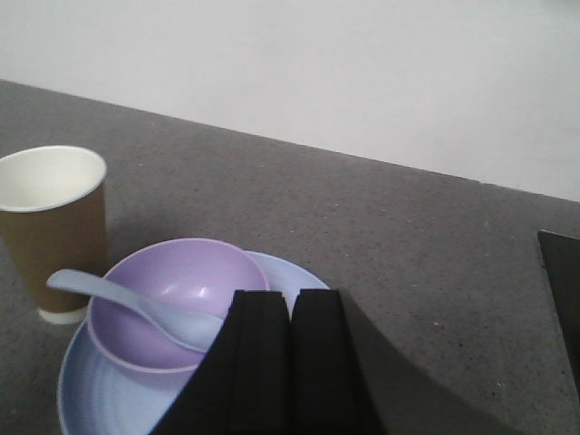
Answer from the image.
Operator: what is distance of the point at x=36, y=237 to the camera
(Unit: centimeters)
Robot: 32.4
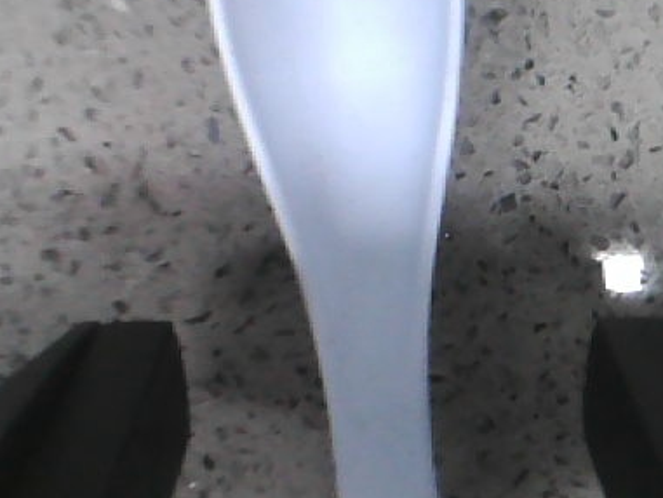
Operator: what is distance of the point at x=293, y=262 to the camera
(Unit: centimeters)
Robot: 14.7
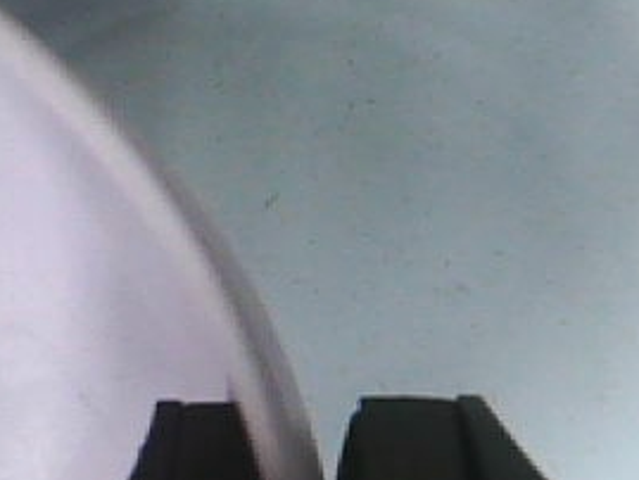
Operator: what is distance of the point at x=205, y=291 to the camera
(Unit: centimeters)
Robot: 10.1
